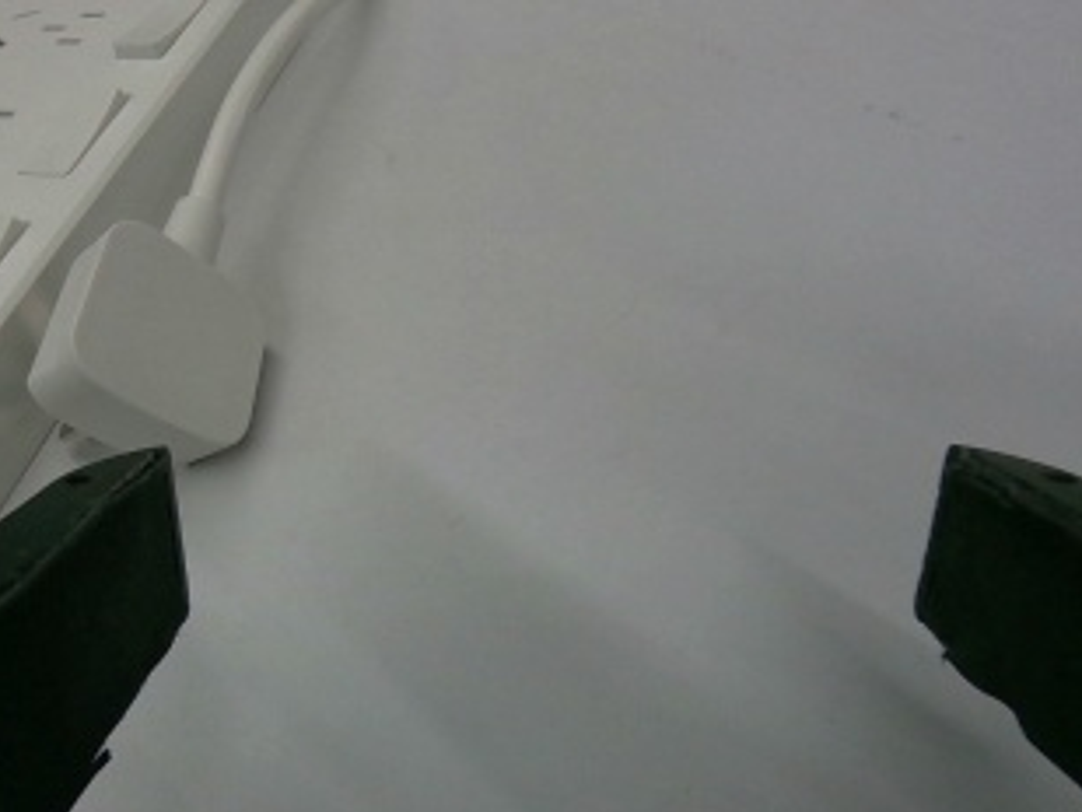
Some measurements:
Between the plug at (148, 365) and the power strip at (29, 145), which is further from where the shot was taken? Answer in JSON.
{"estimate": "power strip"}
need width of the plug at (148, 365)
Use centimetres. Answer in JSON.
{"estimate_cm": 3.6}
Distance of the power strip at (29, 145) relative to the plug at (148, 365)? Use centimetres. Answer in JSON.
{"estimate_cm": 8.5}
